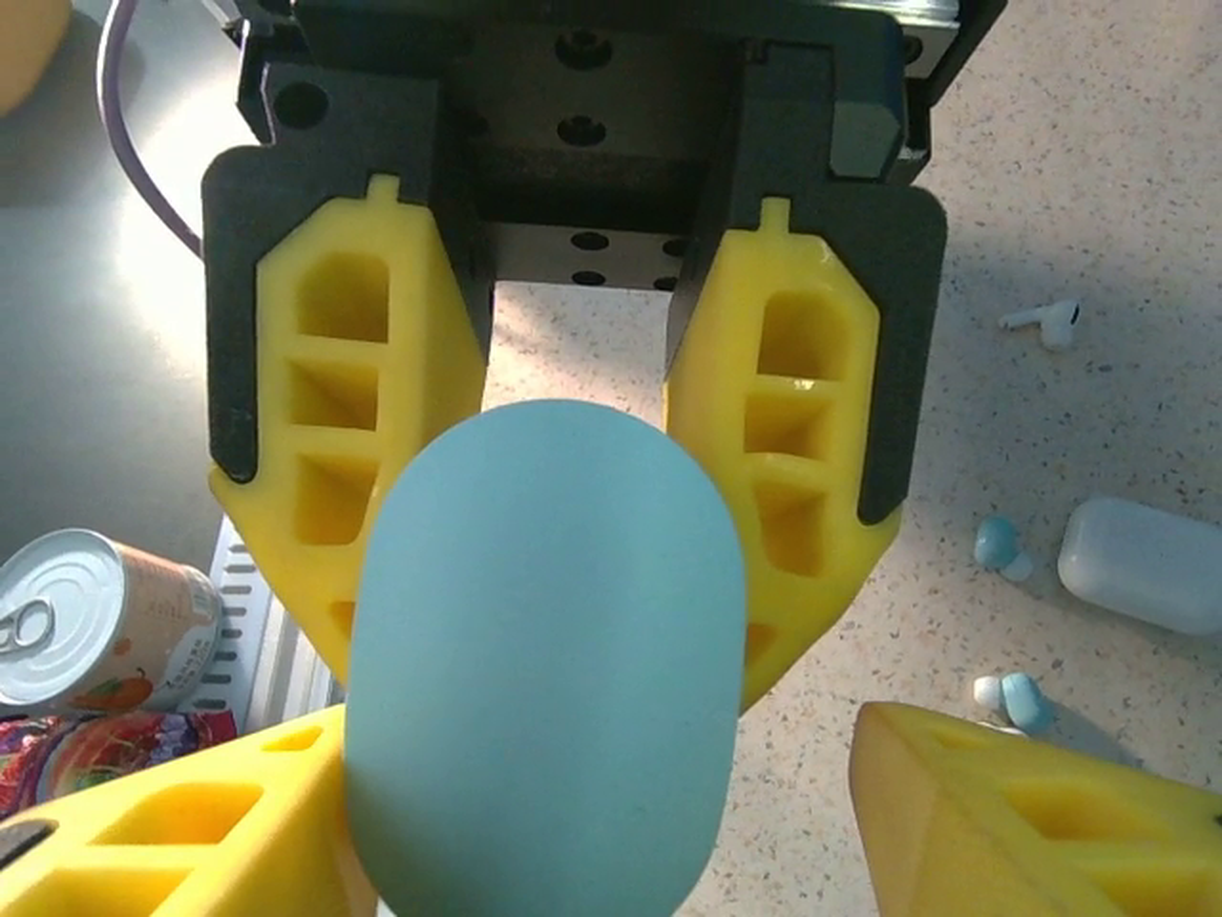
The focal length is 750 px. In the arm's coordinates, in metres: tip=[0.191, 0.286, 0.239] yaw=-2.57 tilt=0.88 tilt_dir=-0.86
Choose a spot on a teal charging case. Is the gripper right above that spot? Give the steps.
Teal charging case: pixel (545, 650)
Where the gripper would land: (624, 743)
Gap right in the image ≈ -0.004 m
Gap up in the image ≈ 0.007 m
Image right, in the arm's axes = (cos(yaw), sin(yaw)) = (cos(-2.57), sin(-2.57)) = (-0.841, -0.541)
Image up, in the arm's axes = (-sin(yaw), cos(yaw)) = (0.541, -0.841)
Move = gap right × image right + gap up × image up = -0.004 × (-0.841, -0.541) + 0.007 × (0.541, -0.841) = (0.007, -0.004) m
Target = tip + move = (0.191, 0.286) + (0.007, -0.004) = (0.198, 0.282) m
Distance to move = √(0.007² + (-0.004)²) = 0.008 m
Lined up (within 0.02 m)? 0.008 < 0.02, so yes
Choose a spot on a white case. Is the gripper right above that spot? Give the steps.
White case: pixel (1146, 564)
Where the gripper would land: (624, 743)
Gap right in the image ≈ 0.167 m
Gap up in the image ≈ 0.072 m
Image right, in the arm's axes = (cos(yaw), sin(yaw)) = (cos(-2.57), sin(-2.57)) = (-0.841, -0.541)
Image up, in the arm's axes = (-sin(yaw), cos(yaw)) = (0.541, -0.841)
Move = gap right × image right + gap up × image up = 0.167 × (-0.841, -0.541) + 0.072 × (0.541, -0.841) = (-0.101, -0.151) m
Target = tip + move = (0.191, 0.286) + (-0.101, -0.151) = (0.090, 0.135) m
Distance to move = √((-0.101)² + (-0.151)²) = 0.182 m
Lined up (within 0.02 m)? 0.182 ≥ 0.02, so no
